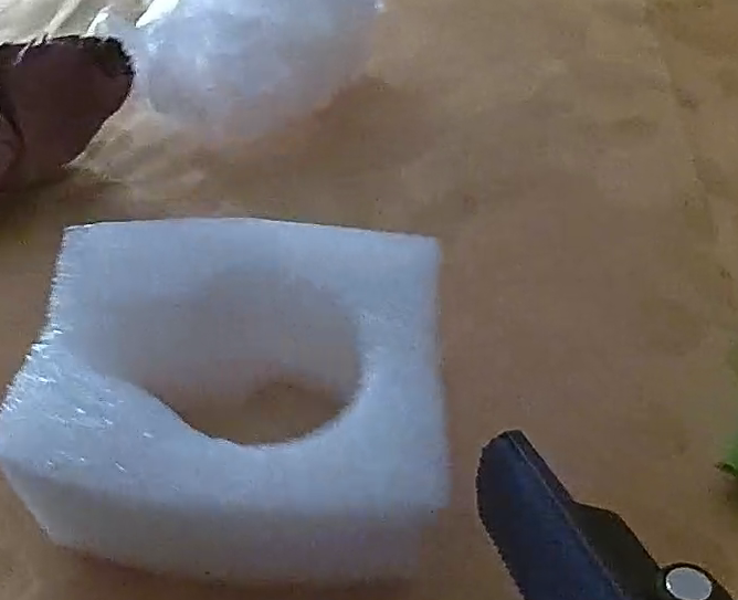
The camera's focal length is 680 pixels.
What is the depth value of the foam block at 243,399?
The photo places the foam block at 243,399 at a depth of 14.9 centimeters.
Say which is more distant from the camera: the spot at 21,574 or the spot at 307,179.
Out of the spot at 21,574 and the spot at 307,179, the one further from the camera is the spot at 307,179.
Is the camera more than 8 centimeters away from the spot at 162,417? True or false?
true
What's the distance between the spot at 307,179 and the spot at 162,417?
Going straight from the spot at 307,179 to the spot at 162,417 covers 11.7 centimeters.
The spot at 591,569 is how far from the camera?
The camera sees the spot at 591,569 at a depth of 8.0 centimeters.
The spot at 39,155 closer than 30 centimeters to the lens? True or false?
true
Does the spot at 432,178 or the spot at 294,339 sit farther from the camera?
Of the spot at 432,178 and the spot at 294,339, the more distant from the viewpoint is the spot at 432,178.
